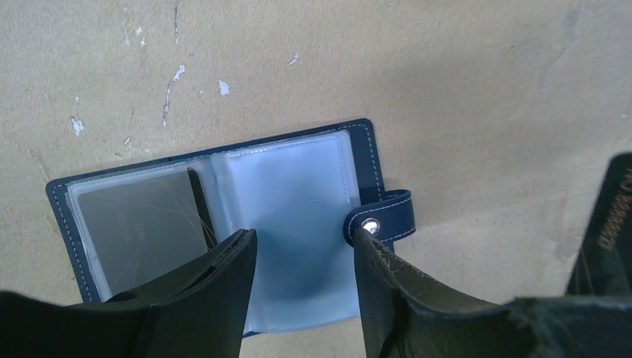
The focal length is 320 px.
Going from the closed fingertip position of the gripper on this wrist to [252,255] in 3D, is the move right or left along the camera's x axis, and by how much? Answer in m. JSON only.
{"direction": "left", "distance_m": 0.021}

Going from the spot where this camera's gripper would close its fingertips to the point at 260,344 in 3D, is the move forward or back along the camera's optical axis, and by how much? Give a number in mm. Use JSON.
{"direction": "forward", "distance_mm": 31}

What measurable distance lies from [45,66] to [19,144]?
3.8 cm

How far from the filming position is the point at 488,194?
181 millimetres

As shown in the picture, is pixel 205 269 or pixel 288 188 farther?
pixel 288 188

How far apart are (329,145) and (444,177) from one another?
0.07m

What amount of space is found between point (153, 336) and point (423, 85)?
15.9 cm

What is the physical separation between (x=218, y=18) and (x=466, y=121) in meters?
0.14

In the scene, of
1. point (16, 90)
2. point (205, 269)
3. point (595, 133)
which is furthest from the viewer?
point (595, 133)

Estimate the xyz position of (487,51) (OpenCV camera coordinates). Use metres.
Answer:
(0.088, -0.069, 0.168)

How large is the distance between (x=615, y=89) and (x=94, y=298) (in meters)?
0.30

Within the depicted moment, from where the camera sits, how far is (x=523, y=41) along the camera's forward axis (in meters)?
0.17

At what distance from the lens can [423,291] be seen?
0.08m

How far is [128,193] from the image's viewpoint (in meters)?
0.15

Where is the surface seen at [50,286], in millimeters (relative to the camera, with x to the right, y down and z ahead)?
(-137, 53, 160)

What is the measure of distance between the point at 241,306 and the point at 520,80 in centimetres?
18.0

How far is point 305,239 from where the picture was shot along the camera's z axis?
0.526 ft

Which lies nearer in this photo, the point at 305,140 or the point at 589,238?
the point at 305,140

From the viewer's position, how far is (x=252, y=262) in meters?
0.14

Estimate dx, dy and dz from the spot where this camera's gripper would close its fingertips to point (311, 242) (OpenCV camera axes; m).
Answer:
(0.003, 0.005, 0.013)

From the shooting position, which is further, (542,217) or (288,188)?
(542,217)

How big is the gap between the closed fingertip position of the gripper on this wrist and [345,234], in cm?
2.3

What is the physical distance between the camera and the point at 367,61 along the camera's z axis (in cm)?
16.2

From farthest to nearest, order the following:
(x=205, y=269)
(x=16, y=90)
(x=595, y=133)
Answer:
1. (x=595, y=133)
2. (x=16, y=90)
3. (x=205, y=269)

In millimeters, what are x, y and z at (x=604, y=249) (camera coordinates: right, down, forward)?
(173, 41, 193)

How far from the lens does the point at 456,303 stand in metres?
0.07

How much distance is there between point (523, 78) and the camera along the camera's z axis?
0.17 meters
